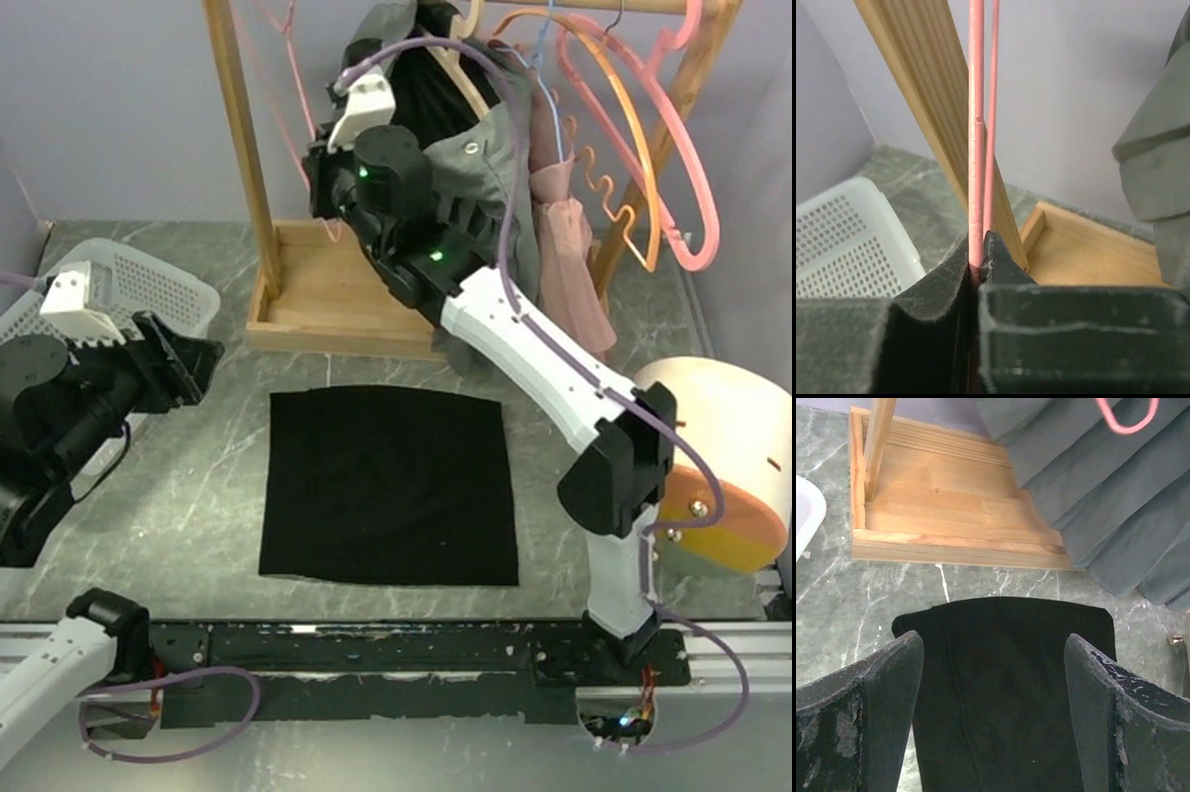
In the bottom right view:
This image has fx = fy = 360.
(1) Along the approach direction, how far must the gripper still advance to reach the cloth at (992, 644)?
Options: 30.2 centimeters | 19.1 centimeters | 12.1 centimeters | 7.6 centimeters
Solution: 19.1 centimeters
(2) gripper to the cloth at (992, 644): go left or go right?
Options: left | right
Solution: left
